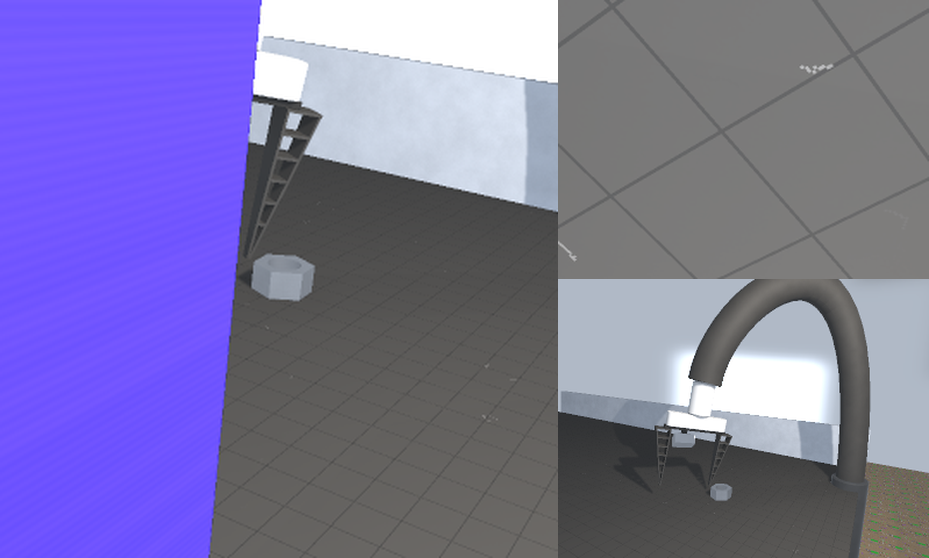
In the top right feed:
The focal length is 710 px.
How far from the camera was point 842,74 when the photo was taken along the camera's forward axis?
0.325ft

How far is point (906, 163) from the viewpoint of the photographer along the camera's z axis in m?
0.105

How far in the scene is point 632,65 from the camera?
0.342ft

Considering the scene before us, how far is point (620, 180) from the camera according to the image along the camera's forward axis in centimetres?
11.6

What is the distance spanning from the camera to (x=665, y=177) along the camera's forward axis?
0.376ft

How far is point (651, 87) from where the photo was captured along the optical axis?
0.346 feet

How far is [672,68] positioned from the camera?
0.339ft
